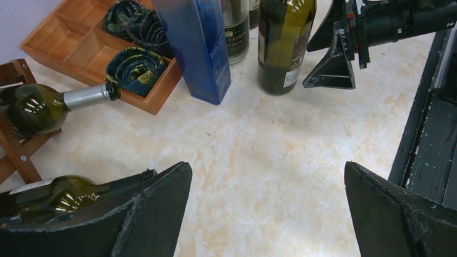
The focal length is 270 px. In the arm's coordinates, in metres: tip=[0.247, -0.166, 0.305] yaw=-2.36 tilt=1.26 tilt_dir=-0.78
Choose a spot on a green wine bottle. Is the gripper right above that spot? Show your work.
Green wine bottle: at (44, 199)
Spot straight below the gripper: (271, 218)
Gap right in the image ≈ -0.269 m
Gap up in the image ≈ 0.008 m
Image right, in the arm's axes = (cos(yaw), sin(yaw)) = (cos(-2.36), sin(-2.36)) = (-0.710, -0.704)
Image up, in the arm's axes = (-sin(yaw), cos(yaw)) = (0.704, -0.710)
Move = gap right × image right + gap up × image up = -0.269 × (-0.710, -0.704) + 0.008 × (0.704, -0.710) = (0.197, 0.184) m
New position = tip + move = (0.247, -0.166) + (0.197, 0.184) = (0.444, 0.018) m
Distance to move = √(0.197² + 0.184²) = 0.270 m
Lined up (within 0.02 m)? 0.270 ≥ 0.02, so no
